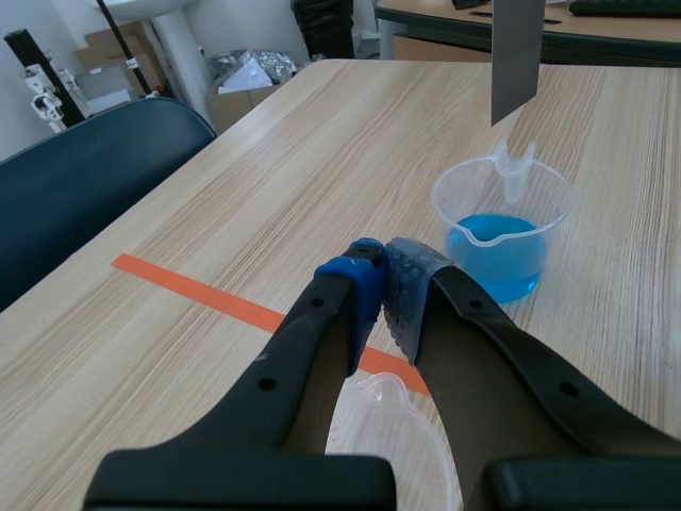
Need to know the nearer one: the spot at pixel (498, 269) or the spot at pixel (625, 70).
spot at pixel (498, 269)
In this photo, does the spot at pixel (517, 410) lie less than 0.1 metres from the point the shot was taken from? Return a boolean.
True
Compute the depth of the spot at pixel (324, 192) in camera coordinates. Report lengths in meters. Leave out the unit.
0.481
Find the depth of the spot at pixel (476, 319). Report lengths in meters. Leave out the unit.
0.079
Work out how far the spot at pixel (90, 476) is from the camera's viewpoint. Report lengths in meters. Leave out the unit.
0.289
